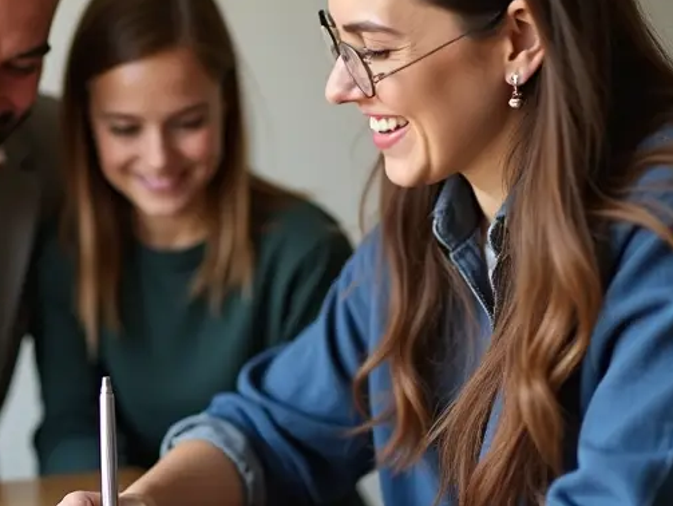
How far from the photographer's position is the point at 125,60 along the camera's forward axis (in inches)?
79.6

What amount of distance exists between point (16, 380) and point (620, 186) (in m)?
2.07

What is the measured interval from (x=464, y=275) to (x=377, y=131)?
0.18 metres

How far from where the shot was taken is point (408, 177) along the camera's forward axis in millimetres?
1391

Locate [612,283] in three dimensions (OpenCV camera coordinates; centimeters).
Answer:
(23, 3, 115)

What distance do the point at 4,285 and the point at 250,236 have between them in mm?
398

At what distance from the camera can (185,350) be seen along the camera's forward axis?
2090 mm

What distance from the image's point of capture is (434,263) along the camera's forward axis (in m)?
1.49

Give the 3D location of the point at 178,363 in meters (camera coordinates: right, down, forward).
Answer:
(-0.25, 0.17, 2.08)

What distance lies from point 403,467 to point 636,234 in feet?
1.46

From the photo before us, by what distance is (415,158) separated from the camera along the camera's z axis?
1377 millimetres

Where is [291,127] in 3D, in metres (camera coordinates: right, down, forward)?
(-0.11, -0.30, 3.21)

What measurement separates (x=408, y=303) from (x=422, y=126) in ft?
0.74

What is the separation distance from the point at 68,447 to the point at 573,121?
112 cm

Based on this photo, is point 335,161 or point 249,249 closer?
point 249,249

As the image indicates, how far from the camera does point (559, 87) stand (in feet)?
4.04

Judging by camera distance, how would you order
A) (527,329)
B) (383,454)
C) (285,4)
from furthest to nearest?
(285,4), (383,454), (527,329)

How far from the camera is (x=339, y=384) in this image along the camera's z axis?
1.58m

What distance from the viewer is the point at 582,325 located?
1.15 m

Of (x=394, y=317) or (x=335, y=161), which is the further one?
(x=335, y=161)

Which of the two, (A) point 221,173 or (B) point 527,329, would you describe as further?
(A) point 221,173

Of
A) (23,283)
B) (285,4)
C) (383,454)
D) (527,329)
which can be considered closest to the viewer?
(527,329)

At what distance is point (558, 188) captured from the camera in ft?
3.92
